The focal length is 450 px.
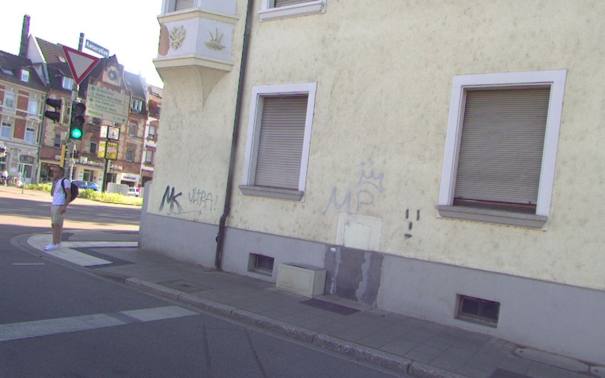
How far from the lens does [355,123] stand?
7.71 metres

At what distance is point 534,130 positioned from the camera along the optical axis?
20.5ft

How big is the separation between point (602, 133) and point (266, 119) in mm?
5759

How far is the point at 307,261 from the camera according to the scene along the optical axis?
7895 mm

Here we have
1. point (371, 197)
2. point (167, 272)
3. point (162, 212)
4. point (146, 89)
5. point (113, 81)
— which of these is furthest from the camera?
point (146, 89)

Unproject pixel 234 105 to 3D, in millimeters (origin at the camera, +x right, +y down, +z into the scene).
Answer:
(-1372, -1626, 9379)

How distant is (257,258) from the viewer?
8.81 m

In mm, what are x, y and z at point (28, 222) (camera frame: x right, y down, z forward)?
(-8674, 1039, 14854)

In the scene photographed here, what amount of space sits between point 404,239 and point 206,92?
5294 mm

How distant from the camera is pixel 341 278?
7.46 meters

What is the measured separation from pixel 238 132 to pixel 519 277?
5736 mm

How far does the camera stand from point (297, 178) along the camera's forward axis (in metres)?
8.50

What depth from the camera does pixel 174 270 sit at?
341 inches

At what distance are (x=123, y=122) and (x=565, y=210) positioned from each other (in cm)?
988

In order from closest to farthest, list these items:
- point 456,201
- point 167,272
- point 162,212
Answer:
point 456,201
point 167,272
point 162,212

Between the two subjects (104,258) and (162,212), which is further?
(162,212)

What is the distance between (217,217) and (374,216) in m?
3.55

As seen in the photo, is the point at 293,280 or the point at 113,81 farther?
the point at 113,81

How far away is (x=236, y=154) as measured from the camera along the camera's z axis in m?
9.18

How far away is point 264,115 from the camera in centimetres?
910

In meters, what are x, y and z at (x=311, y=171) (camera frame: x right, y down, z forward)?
(0.17, -0.30, 8.14)

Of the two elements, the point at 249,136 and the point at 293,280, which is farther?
the point at 249,136

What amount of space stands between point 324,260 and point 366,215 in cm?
105
